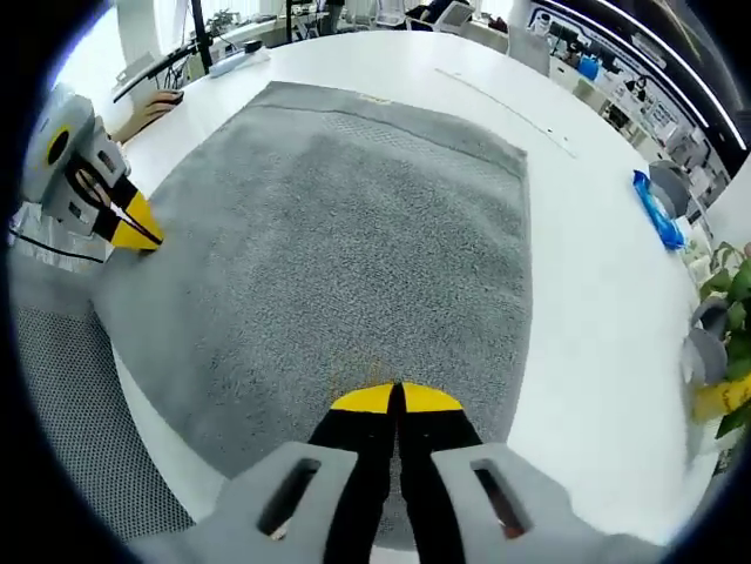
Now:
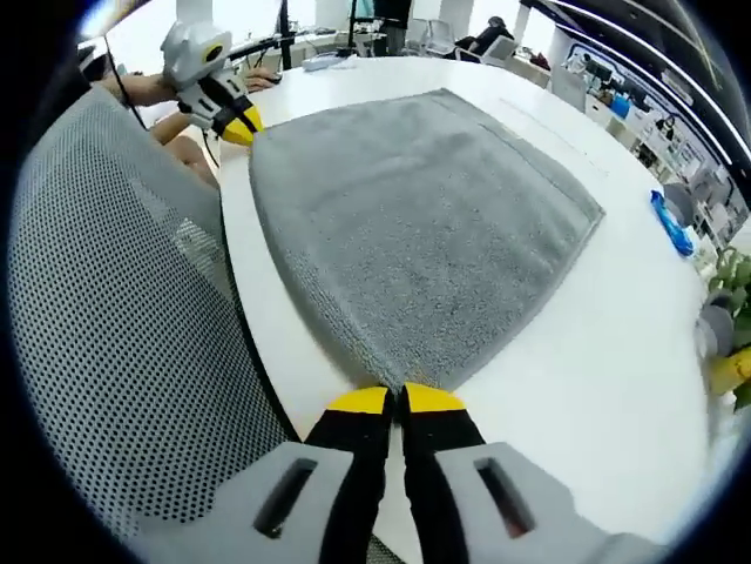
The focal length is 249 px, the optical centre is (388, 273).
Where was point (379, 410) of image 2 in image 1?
on the gripper
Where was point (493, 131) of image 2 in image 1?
[408, 120]
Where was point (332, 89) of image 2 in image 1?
[225, 100]
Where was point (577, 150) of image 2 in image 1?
[538, 128]
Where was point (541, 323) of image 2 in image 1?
hidden
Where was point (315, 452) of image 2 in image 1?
on the gripper
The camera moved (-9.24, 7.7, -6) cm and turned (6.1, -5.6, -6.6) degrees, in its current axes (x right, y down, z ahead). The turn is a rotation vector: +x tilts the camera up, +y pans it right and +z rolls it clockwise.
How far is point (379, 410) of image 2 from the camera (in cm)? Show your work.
Same point in image 1: it moves with the camera, so can't triangulate
Depth ≈ 8.2 cm
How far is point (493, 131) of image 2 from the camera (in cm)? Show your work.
Same point in image 1: (408, 120)
Lens distortion: too large to triangulate
Depth ≈ 29.4 cm
